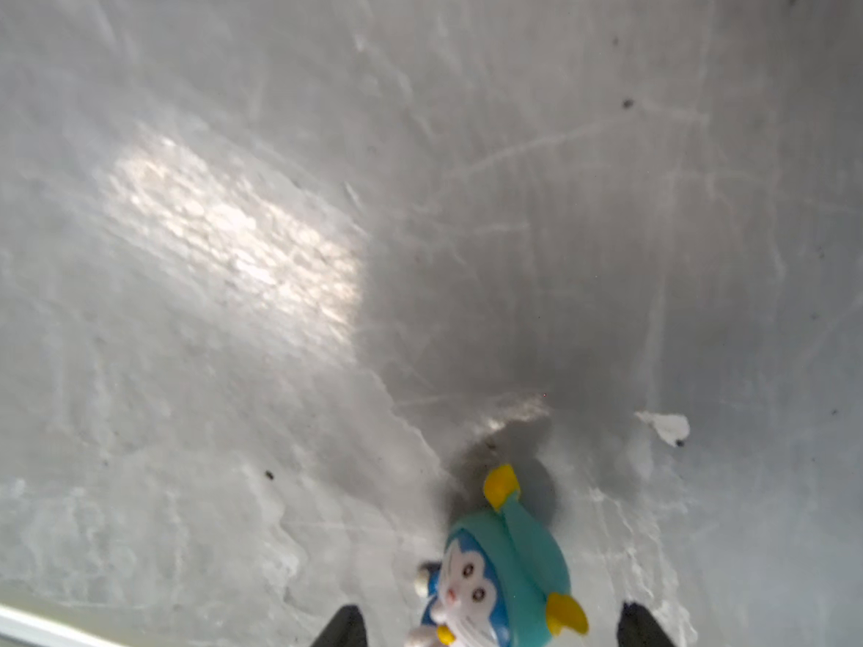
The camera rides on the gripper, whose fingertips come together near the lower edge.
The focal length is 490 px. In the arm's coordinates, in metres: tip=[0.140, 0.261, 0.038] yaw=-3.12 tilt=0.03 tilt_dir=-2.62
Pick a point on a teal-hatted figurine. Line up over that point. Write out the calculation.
Teal-hatted figurine: at (501, 606)
Going straight down, the gripper lands at: (495, 619)
Gap right in the picture ~ 0.001 m
Gap up in the picture ~ 0.001 m
Picture right, in the arm's axes = (cos(yaw), sin(yaw)) = (cos(-3.12), sin(-3.12)) = (-1.000, -0.022)
Picture up, in the arm's axes = (-sin(yaw), cos(yaw)) = (0.022, -1.000)
Move = gap right * picture right + gap up * picture up = 0.001 * (-1.000, -0.022) + 0.001 * (0.022, -1.000) = (-0.001, -0.001) m
Goal = tip + move = (0.140, 0.261) + (-0.001, -0.001) = (0.139, 0.260) m
Length of the move = sqrt((-0.001)**2 + (-0.001)**2) = 0.001 m
Lined up before the move (within 0.02 m)? 0.001 < 0.02, so yes
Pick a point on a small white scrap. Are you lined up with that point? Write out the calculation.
Small white scrap: at (671, 425)
Going straight down, the gripper lands at: (495, 619)
Gap right in the picture ~ 0.040 m
Gap up in the picture ~ 0.026 m
Picture right, in the arm's axes = (cos(yaw), sin(yaw)) = (cos(-3.12), sin(-3.12)) = (-1.000, -0.022)
Picture up, in the arm's axes = (-sin(yaw), cos(yaw)) = (0.022, -1.000)
Move = gap right * picture right + gap up * picture up = 0.040 * (-1.000, -0.022) + 0.026 * (0.022, -1.000) = (-0.039, -0.027) m
Goal = tip + move = (0.140, 0.261) + (-0.039, -0.027) = (0.101, 0.234) m
Length of the move = sqrt((-0.039)**2 + (-0.027)**2) = 0.047 m
Lined up (within 0.02 m)? 0.047 >= 0.02, so no
